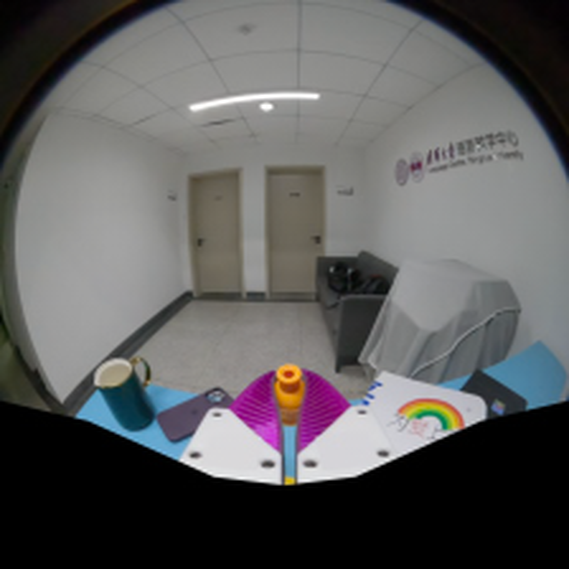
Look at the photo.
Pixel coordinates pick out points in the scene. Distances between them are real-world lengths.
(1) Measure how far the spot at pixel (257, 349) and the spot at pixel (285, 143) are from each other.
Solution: Approximately 2.99 meters.
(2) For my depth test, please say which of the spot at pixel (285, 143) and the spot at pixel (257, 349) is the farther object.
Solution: The spot at pixel (285, 143).
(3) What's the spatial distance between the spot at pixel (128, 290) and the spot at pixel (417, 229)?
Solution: Approximately 3.11 meters.
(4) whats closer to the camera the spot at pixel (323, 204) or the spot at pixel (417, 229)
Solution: The spot at pixel (417, 229).
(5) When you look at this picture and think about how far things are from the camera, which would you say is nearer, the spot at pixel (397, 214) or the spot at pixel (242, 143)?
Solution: The spot at pixel (397, 214).
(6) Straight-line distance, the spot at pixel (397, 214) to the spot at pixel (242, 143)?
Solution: Approximately 2.47 meters.
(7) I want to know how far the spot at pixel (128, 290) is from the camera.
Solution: Approximately 2.06 meters.
